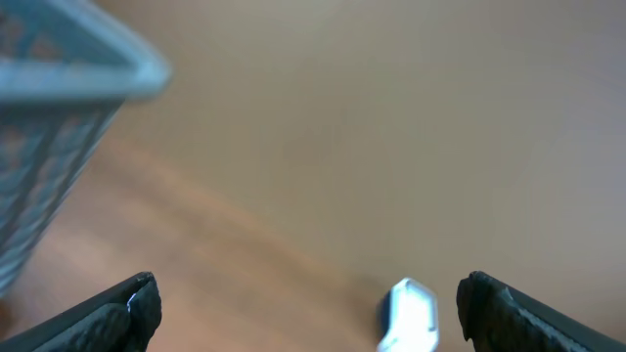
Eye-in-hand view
**Question:** Is it pixel (x=161, y=335) or pixel (x=357, y=322) that's closer to the camera?
**Answer:** pixel (x=161, y=335)

**Question:** Of the two, pixel (x=58, y=97) and pixel (x=179, y=320), which is closest to the camera?
**Answer:** pixel (x=58, y=97)

**Question:** depth of pixel (x=465, y=269)
Measure in inches. Just the number.
**Answer:** 26.5

**Question:** Judge whether pixel (x=497, y=198) lies more than 10 inches away from the camera. Yes or no?
**Answer:** Yes

**Question:** distance from pixel (x=161, y=335) to pixel (x=179, y=320)? Measure in inches. Just the number.
**Answer:** 1.2

